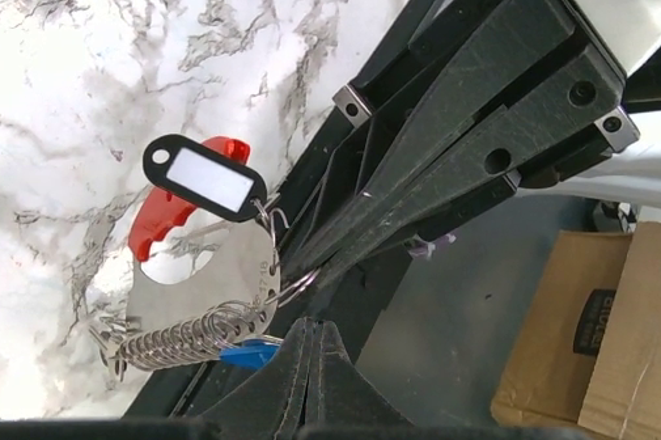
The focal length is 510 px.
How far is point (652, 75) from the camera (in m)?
0.220
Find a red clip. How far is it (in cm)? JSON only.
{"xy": [164, 212], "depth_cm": 26.2}
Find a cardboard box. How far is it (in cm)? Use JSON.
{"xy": [628, 350], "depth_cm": 51.9}
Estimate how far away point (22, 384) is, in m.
0.302
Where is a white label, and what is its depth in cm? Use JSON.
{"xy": [219, 183], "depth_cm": 19.2}
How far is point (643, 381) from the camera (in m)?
0.494
